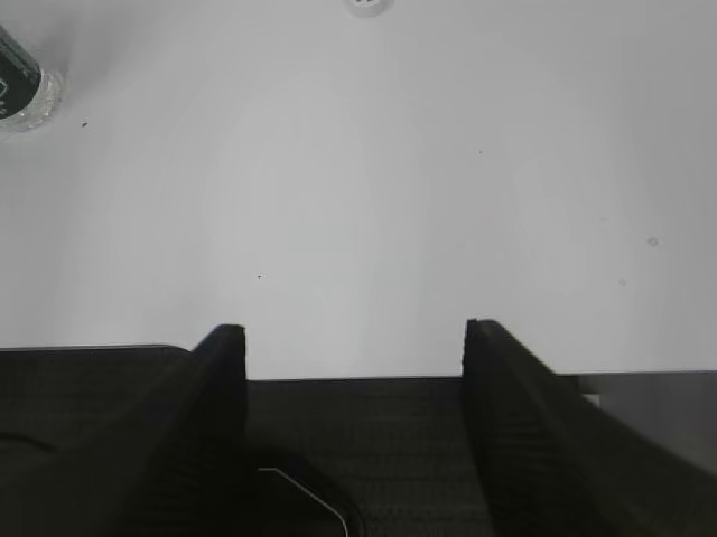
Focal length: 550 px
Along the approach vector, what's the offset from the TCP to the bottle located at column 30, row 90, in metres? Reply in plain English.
Only counting the approach direction, the bottle located at column 30, row 90 is forward of the fingertip plane by 0.293 metres.
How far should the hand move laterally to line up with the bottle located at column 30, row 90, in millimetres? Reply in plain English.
Laterally, the bottle located at column 30, row 90 lies away from the gripper tips by 215 millimetres to the left.
